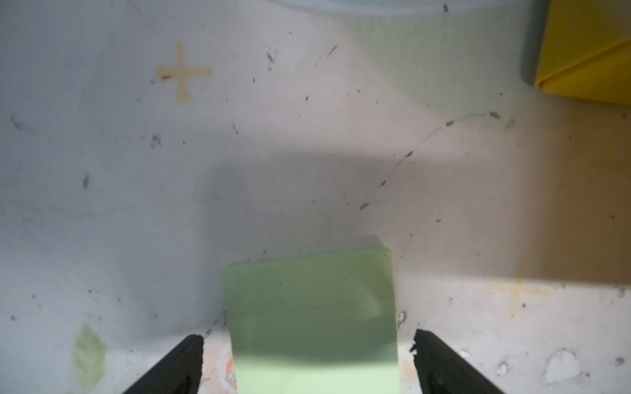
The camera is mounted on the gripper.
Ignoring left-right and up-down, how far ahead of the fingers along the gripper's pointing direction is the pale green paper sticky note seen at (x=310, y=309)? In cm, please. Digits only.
1.3
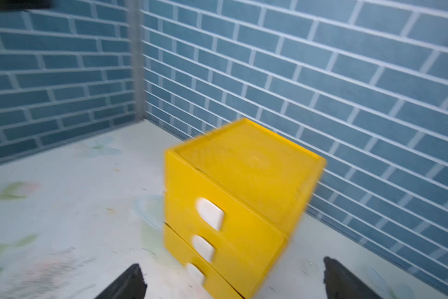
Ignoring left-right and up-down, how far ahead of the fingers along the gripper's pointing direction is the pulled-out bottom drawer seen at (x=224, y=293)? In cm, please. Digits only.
11.7
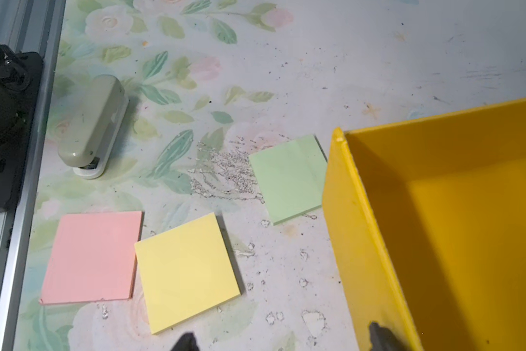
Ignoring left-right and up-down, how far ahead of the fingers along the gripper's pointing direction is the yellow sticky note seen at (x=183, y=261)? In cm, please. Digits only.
16.3
